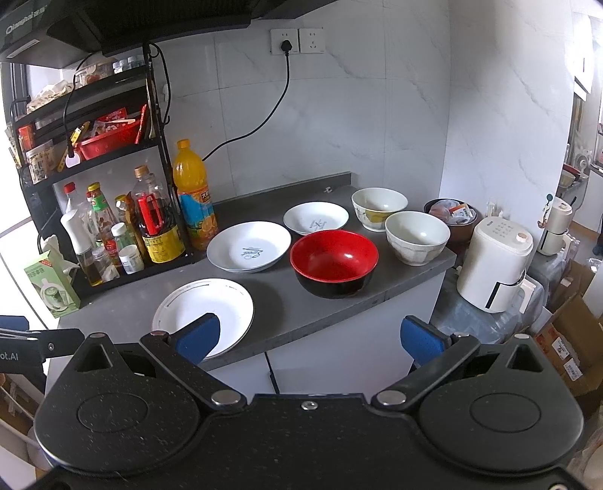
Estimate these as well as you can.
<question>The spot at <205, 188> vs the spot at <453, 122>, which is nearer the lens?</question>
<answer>the spot at <205, 188></answer>
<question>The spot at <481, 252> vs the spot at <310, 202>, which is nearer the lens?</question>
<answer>the spot at <481, 252></answer>
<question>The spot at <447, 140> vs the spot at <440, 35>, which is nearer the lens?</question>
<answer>the spot at <440, 35></answer>
